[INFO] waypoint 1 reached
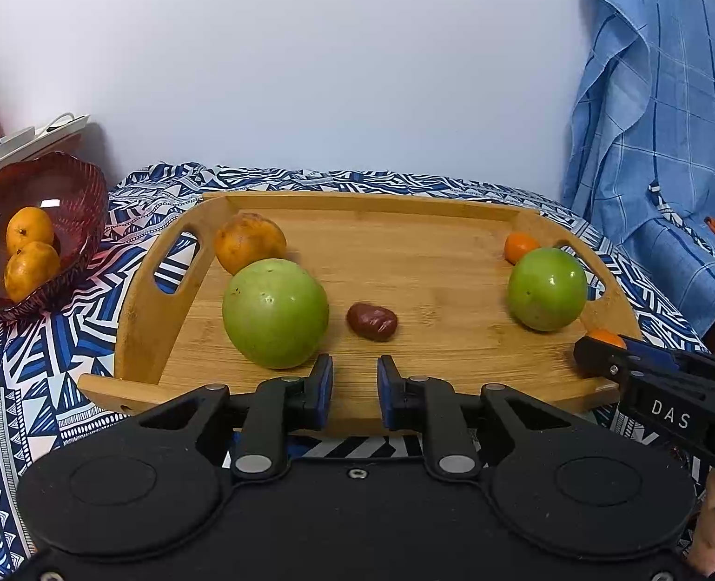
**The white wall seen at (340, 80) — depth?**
~19.4 inches

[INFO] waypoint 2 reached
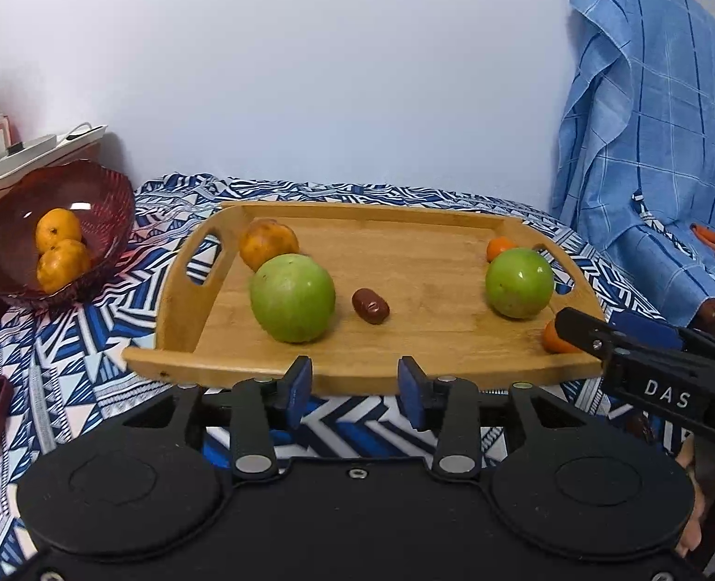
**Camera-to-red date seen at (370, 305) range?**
~10.0 inches

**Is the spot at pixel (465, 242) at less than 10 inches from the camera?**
no

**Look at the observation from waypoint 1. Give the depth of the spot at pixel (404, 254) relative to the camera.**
~11.5 inches

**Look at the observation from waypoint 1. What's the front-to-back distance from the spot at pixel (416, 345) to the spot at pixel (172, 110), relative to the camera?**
~10.8 inches

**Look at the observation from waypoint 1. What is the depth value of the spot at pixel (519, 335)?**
~8.8 inches

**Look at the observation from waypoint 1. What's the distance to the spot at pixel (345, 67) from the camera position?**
~18.9 inches

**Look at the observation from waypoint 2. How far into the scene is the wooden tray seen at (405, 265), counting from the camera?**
~13.0 inches

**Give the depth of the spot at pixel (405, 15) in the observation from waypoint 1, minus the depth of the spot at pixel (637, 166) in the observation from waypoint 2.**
-3.1 inches

